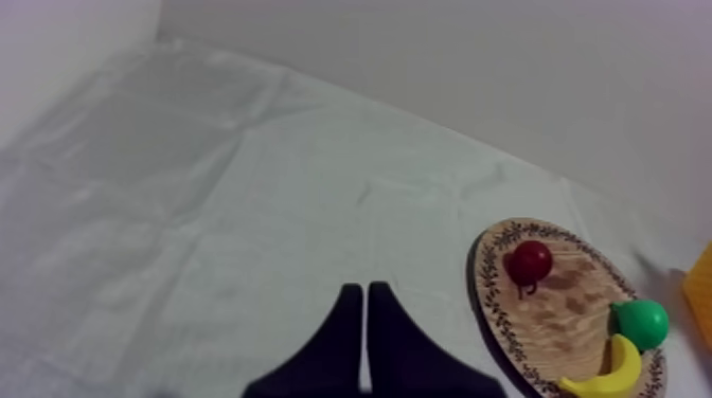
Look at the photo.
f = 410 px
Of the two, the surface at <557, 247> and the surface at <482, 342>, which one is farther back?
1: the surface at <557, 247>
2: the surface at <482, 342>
1

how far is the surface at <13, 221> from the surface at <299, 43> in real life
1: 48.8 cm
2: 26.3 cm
1

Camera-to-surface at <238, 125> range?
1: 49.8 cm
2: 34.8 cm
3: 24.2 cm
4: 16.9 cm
1

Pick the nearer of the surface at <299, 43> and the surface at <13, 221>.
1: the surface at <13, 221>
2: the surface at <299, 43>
1

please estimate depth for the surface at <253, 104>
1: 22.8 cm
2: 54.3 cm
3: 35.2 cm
2

